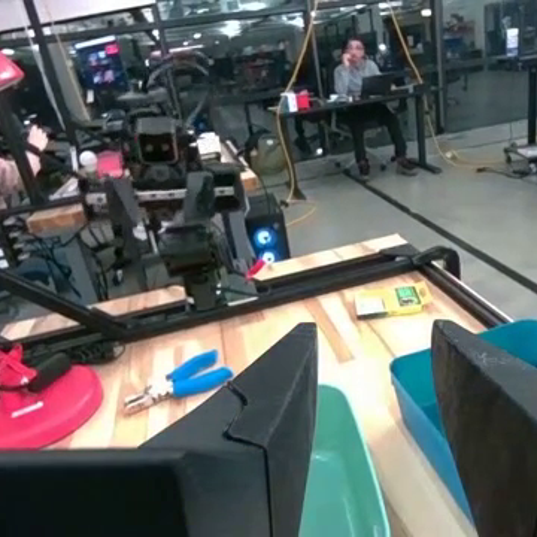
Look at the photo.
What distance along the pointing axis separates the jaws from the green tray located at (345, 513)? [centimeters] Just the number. 22.3
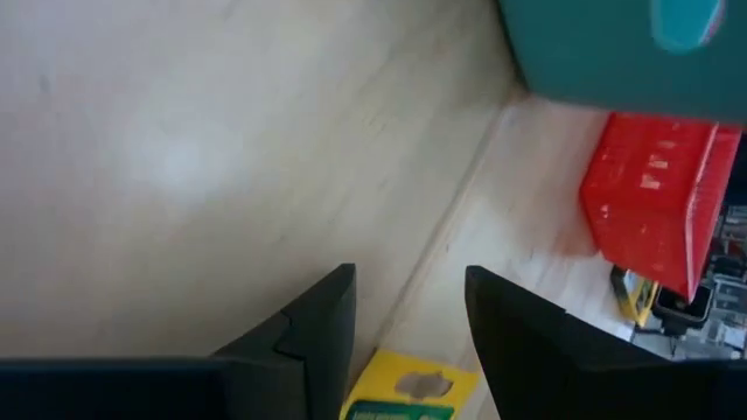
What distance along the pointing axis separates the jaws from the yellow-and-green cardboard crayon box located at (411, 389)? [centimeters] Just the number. 1.6
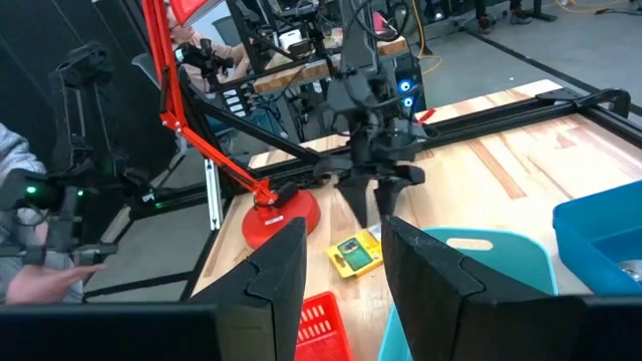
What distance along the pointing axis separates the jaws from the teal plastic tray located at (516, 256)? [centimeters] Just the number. 19.7
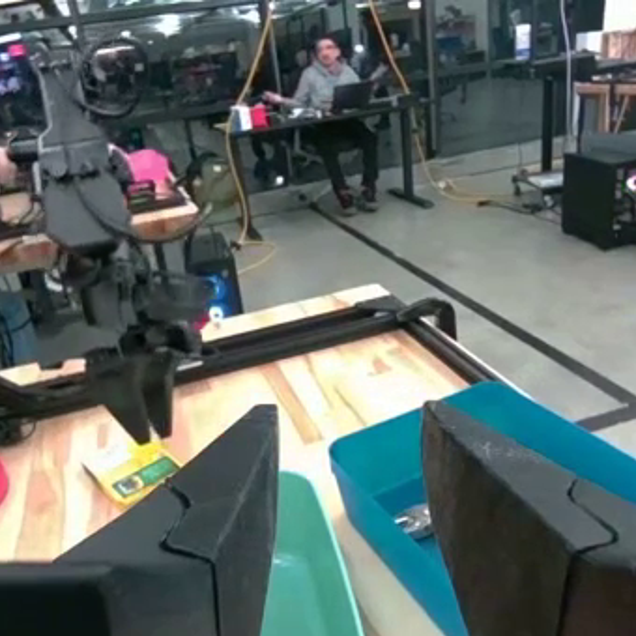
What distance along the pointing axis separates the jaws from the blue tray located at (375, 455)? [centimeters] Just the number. 36.7
